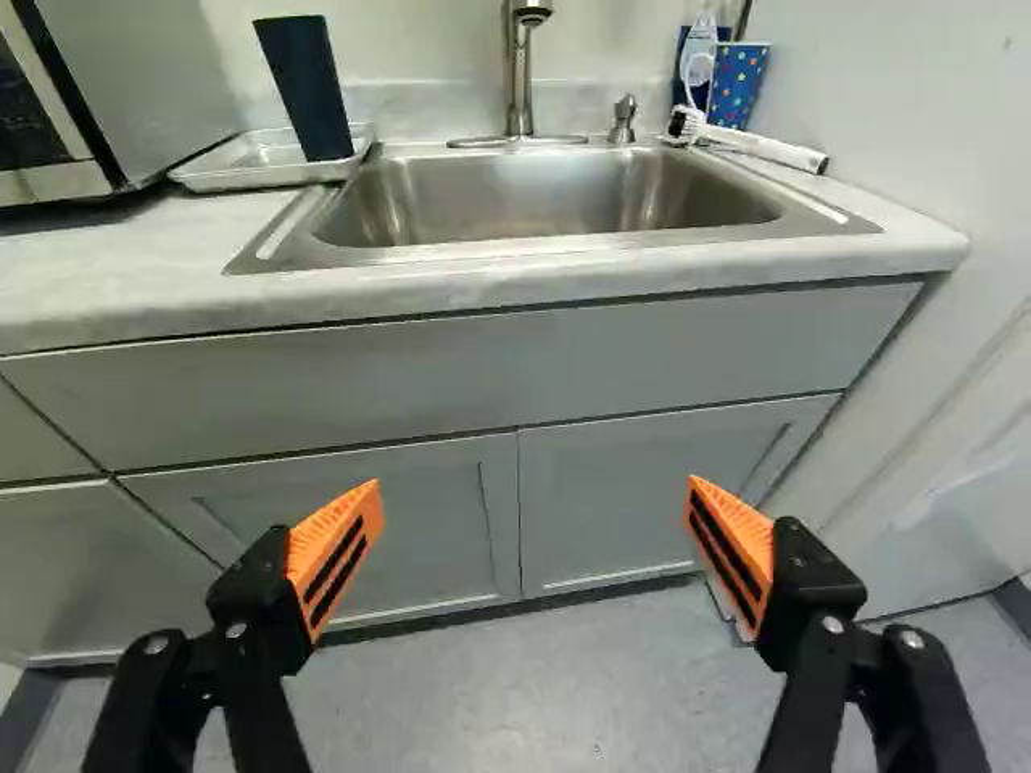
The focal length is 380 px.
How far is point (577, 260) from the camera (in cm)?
33.0
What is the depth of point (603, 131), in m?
0.732
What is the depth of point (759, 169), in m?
0.511
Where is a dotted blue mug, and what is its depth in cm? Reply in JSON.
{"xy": [738, 71], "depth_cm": 58.8}
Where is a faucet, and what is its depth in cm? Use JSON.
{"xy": [517, 116], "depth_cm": 61.8}
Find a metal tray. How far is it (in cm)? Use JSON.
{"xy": [269, 148], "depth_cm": 64.4}
